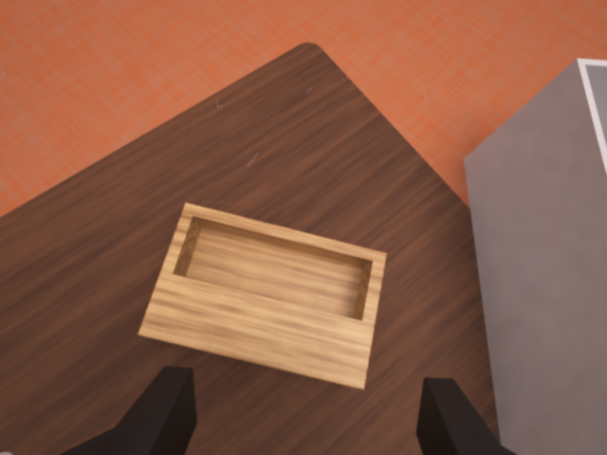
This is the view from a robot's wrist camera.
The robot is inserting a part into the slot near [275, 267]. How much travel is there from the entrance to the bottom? 22 mm
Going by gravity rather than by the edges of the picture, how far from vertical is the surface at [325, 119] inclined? 90°
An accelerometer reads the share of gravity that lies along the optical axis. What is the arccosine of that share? 17°
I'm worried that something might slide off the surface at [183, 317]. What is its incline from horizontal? 0°
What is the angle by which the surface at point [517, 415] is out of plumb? 0°
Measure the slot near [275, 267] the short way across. 29 mm
